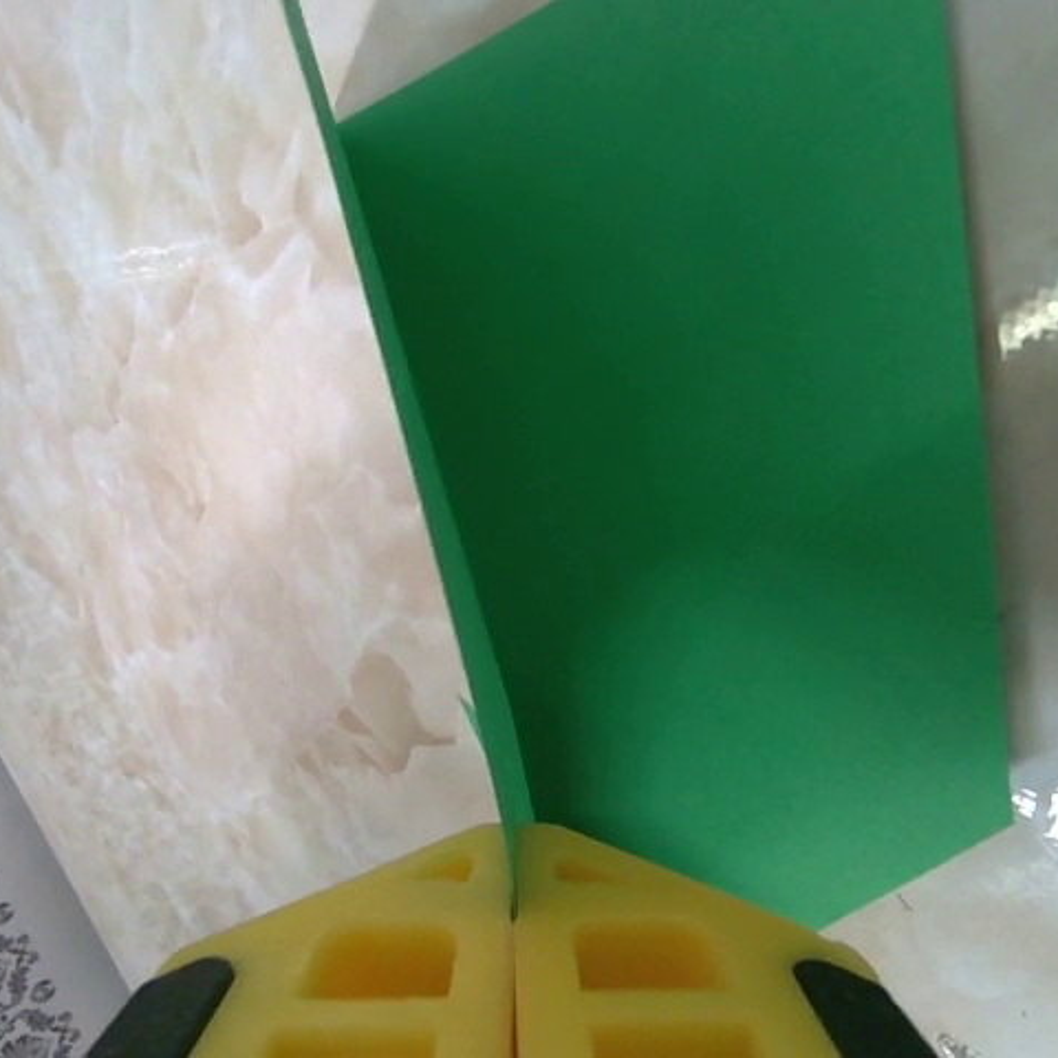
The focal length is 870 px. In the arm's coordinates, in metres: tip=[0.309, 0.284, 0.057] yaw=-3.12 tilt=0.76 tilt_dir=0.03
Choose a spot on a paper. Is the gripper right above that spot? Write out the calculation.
Paper: pixel (691, 441)
Spot straight below the gripper: (709, 707)
Offset right in the picture ≈ -0.008 m
Offset up in the picture ≈ 0.036 m
Picture right, in the arm's axes = (cos(yaw), sin(yaw)) = (cos(-3.12), sin(-3.12)) = (-1.000, -0.022)
Picture up, in the arm's axes = (-sin(yaw), cos(yaw)) = (0.022, -1.000)
Move = offset right × picture right + offset up × picture up = -0.008 × (-1.000, -0.022) + 0.036 × (0.022, -1.000) = (0.009, -0.036) m
Target = tip + move = (0.309, 0.284) + (0.009, -0.036) = (0.318, 0.248) m
Distance to move = √(0.009² + (-0.036)²) = 0.037 m
Lined up (within 0.02 m)? 0.037 ≥ 0.02, so no
